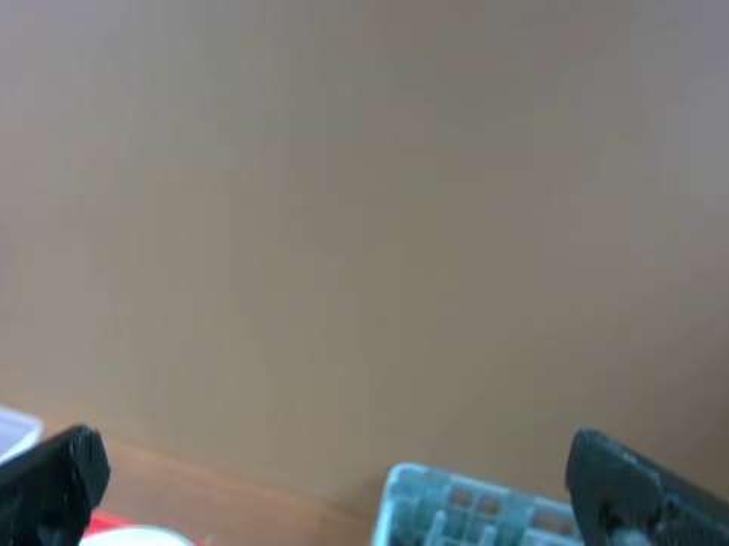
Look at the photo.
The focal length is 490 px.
Would you say the point at (638, 247) is behind the point at (97, 314), depth-wise, from the camera's view?
Options: No | Yes

No

Give the depth of the point at (138, 100) relative to the camera.
Options: 107.0 centimetres | 51.8 centimetres | 221.0 centimetres | 25.1 centimetres

51.8 centimetres

What is the direct line distance between the point at (319, 381) and the point at (410, 505)?
Options: 18.5 centimetres | 8.7 centimetres

18.5 centimetres

Identify whichever of the point at (96, 375) and the point at (603, 316) lies farther from the camera.
Options: the point at (96, 375) | the point at (603, 316)

the point at (96, 375)

How far is the point at (603, 316) away from the point at (97, 314)?
Options: 59.3 centimetres | 128.0 centimetres

59.3 centimetres

How far does the camera sit from the point at (319, 381)?
Options: 58.3 centimetres | 10.3 centimetres | 18.3 centimetres | 32.7 centimetres

58.3 centimetres

